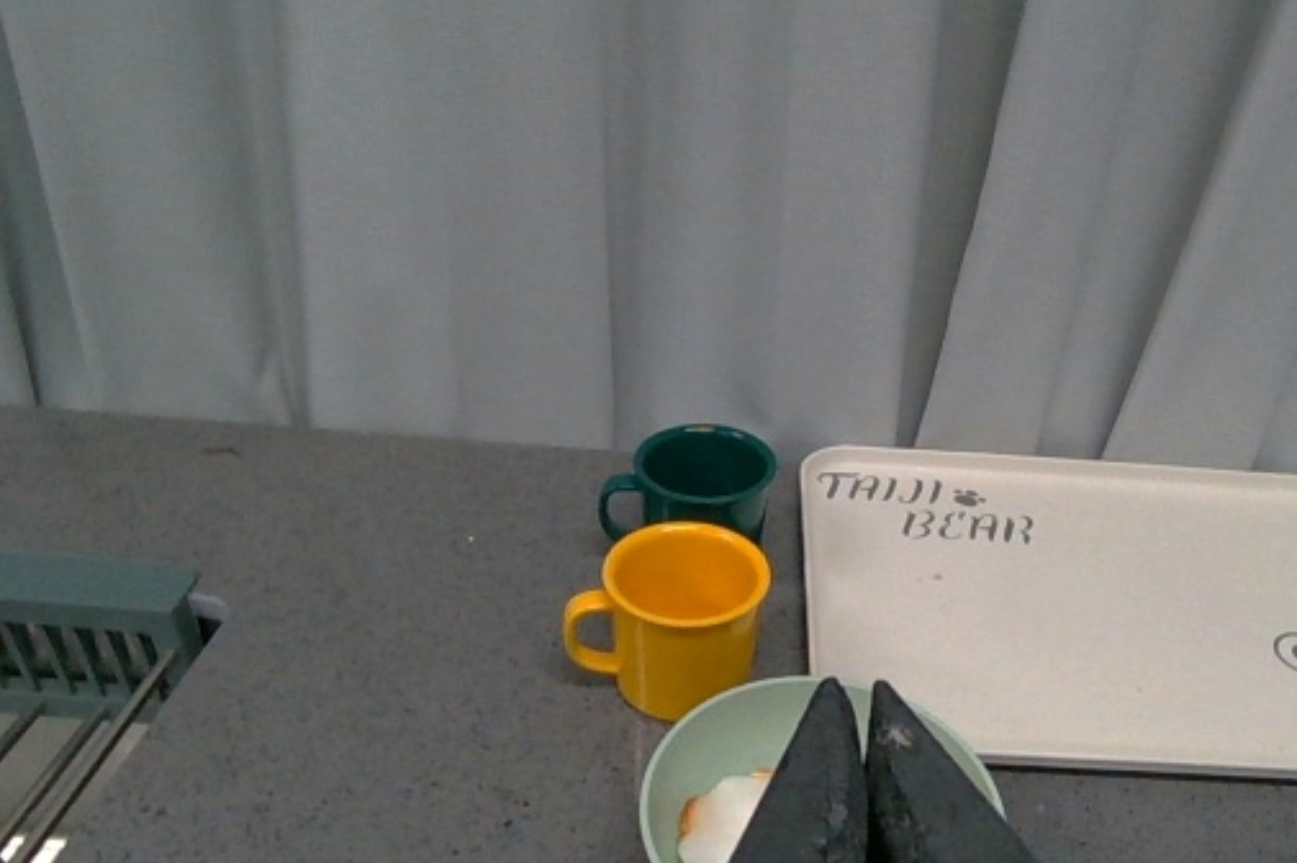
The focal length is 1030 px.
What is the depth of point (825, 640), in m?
0.54
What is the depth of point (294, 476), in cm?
65.7
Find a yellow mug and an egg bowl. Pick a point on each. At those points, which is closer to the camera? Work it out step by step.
Yellow mug: at (687, 584), depth ≈ 50.5 cm
Egg bowl: at (738, 733), depth ≈ 42.8 cm
Depths: 42.8 < 50.5
Closer: egg bowl
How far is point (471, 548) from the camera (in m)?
0.60
